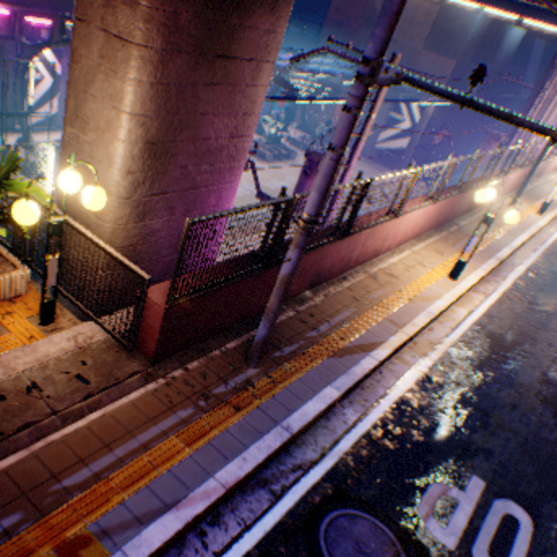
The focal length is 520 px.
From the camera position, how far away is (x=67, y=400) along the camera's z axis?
5.76 m

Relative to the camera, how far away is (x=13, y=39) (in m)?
25.5

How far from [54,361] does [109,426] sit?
1101 mm

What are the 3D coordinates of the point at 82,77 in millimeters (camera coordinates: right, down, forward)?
(-2653, -2656, 6961)

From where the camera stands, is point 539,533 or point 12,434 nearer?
point 12,434

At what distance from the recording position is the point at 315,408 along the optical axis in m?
7.33

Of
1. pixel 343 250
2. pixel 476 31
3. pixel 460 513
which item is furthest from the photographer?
pixel 476 31

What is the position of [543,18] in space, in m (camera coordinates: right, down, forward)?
(14.41, -14.20, 32.85)

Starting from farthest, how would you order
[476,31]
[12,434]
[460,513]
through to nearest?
[476,31] → [460,513] → [12,434]

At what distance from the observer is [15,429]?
518 centimetres

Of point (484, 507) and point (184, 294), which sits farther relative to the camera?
point (484, 507)

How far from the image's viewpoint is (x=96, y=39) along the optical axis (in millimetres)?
6657

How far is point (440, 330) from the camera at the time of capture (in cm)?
1117

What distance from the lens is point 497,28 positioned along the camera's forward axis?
47705mm

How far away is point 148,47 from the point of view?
253 inches

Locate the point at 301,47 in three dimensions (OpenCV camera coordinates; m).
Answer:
(1.56, -19.43, 47.44)

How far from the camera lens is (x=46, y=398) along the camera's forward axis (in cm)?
563

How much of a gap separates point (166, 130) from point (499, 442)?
694 centimetres

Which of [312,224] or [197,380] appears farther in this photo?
[197,380]

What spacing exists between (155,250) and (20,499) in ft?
15.2

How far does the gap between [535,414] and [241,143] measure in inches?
273

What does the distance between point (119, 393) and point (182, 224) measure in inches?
134

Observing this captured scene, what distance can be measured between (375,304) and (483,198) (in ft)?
11.7
